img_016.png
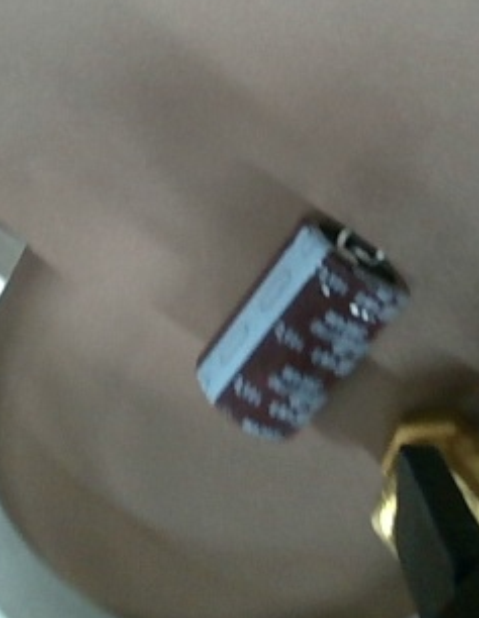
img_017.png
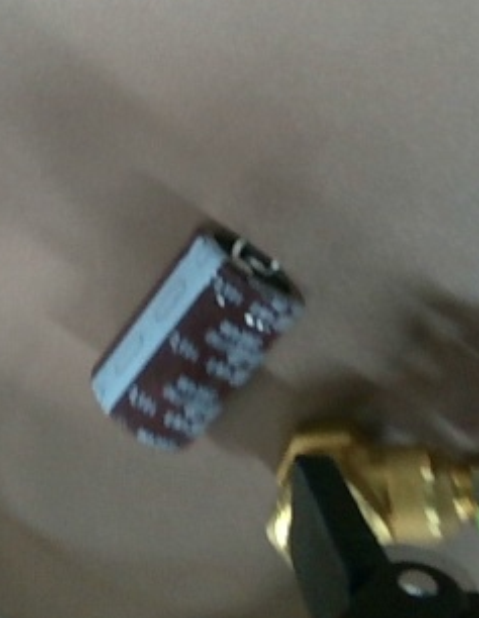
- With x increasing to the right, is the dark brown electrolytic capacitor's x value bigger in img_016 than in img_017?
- yes
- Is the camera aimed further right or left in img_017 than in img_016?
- right
